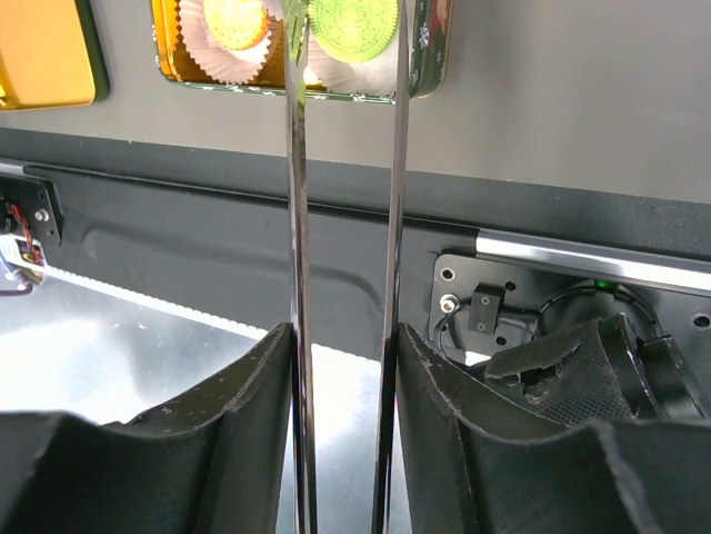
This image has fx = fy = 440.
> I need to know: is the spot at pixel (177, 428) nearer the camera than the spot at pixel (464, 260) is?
Yes.
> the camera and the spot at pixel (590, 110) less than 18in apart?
Yes.
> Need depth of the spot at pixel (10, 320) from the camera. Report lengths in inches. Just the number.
23.8
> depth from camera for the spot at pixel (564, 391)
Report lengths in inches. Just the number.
5.9
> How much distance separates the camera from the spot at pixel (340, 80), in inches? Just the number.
9.3
